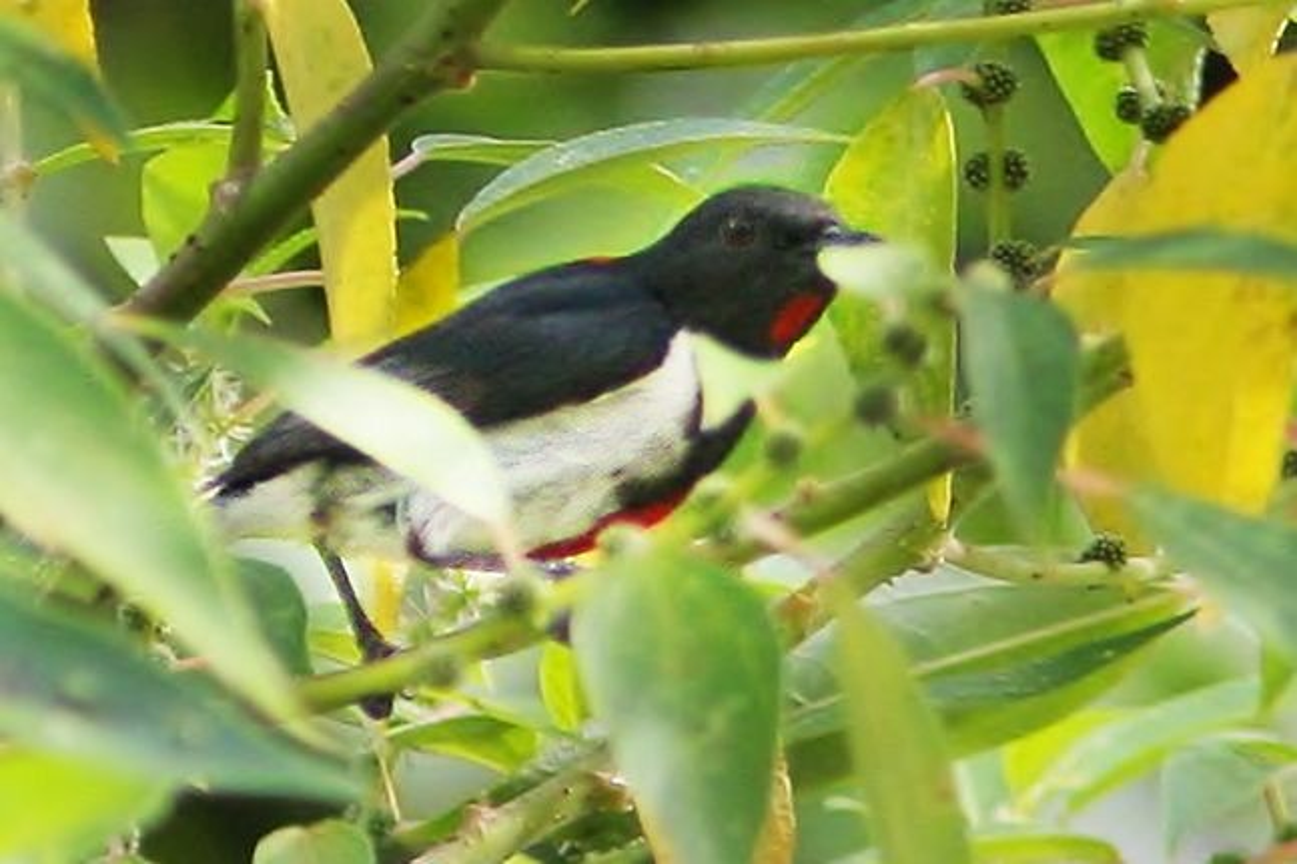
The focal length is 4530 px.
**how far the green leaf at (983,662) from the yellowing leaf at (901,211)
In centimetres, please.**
roughly 4.9 centimetres

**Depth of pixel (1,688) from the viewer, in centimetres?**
roughly 31.9 centimetres

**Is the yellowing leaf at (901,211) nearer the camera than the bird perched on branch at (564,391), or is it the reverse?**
the yellowing leaf

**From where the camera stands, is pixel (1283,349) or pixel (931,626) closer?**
pixel (1283,349)

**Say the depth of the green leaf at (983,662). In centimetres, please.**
roughly 46.1 centimetres

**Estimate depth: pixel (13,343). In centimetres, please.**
roughly 33.6 centimetres

